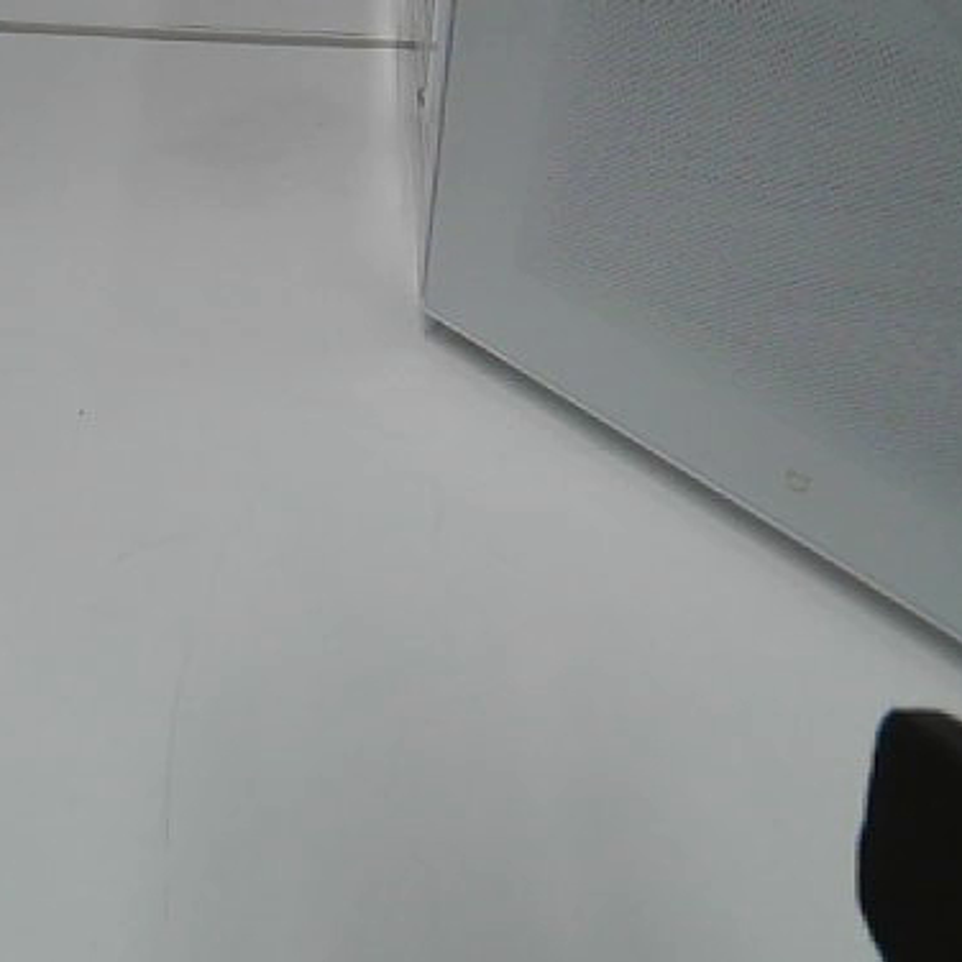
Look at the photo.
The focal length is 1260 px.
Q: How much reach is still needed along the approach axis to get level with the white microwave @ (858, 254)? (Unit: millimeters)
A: around 270 mm
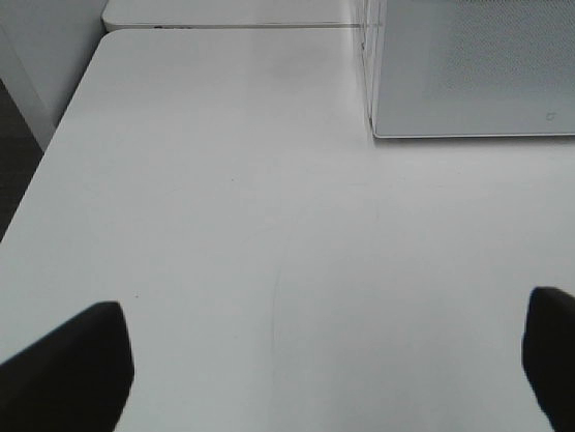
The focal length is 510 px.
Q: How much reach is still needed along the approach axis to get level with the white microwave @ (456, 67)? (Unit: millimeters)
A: around 383 mm
